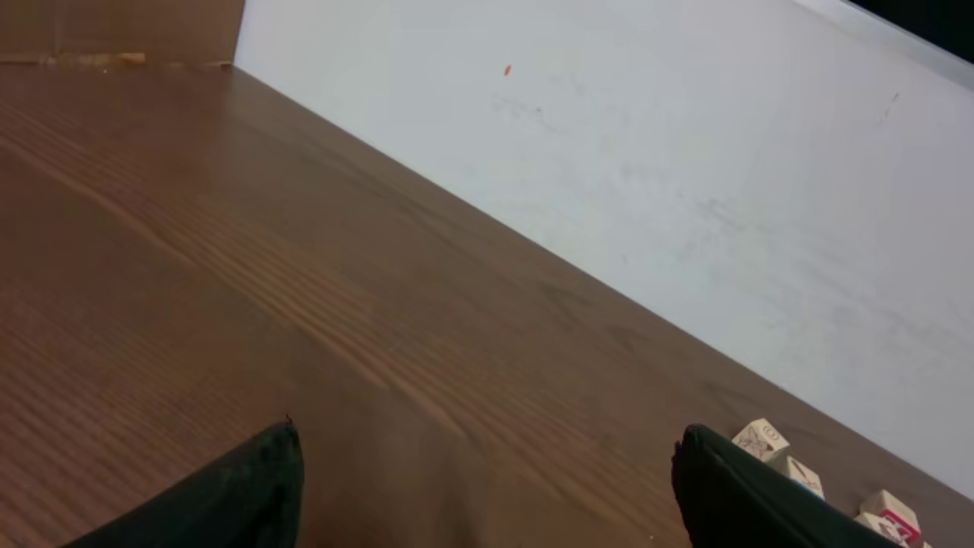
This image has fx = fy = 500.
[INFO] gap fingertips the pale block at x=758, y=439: 43.2 cm.
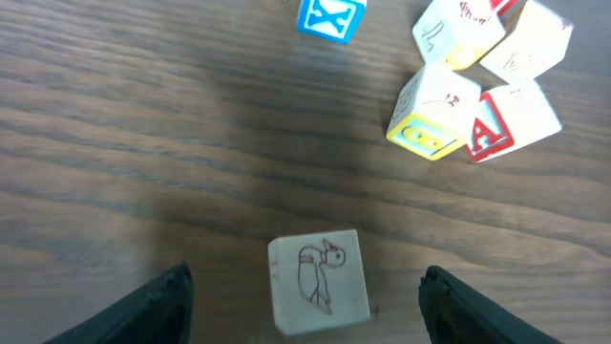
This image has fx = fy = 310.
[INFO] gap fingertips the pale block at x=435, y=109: 9.6 cm.
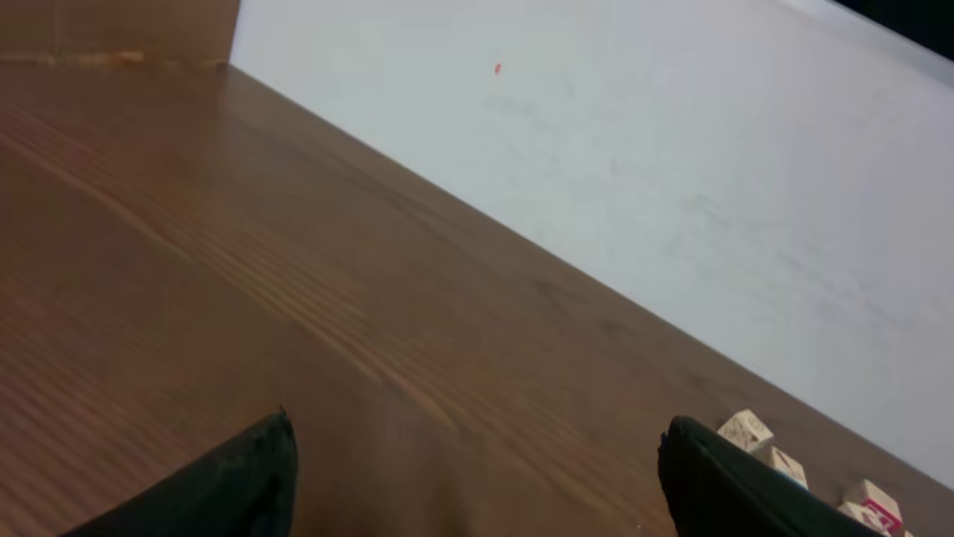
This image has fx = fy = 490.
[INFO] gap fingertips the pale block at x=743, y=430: 43.2 cm.
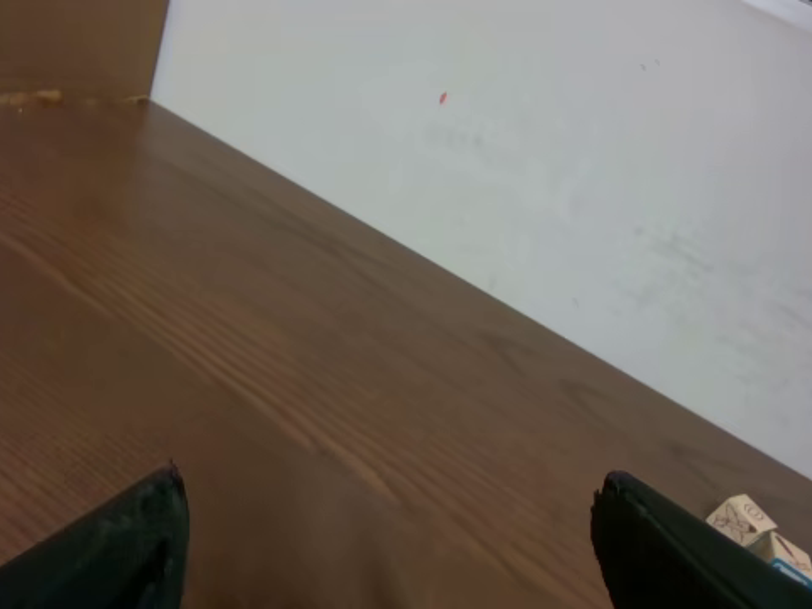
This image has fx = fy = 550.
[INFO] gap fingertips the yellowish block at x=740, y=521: 43.8 cm.
